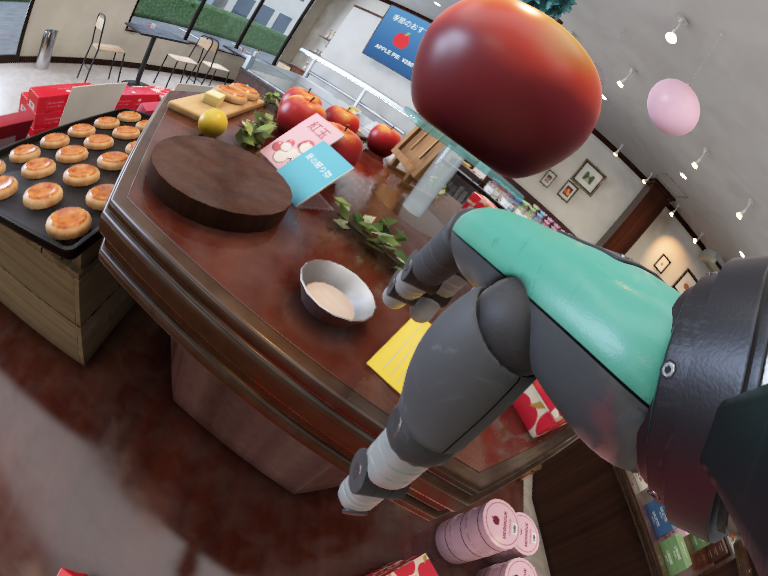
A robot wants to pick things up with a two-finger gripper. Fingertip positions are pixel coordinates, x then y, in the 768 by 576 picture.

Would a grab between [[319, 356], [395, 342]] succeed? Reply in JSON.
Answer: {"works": false, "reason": "misses"}

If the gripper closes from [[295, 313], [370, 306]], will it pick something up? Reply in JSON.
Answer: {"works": true}

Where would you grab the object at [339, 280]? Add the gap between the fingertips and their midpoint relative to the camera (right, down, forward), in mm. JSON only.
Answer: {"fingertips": [[289, 272], [371, 328]], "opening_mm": 90, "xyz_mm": [-48, 11, 310]}

